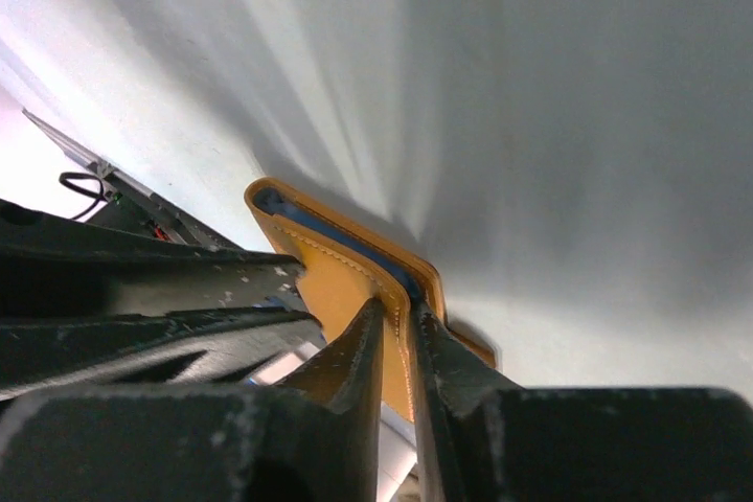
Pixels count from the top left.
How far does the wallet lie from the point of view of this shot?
Approximately 13.5 centimetres
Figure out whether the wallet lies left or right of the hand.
Left
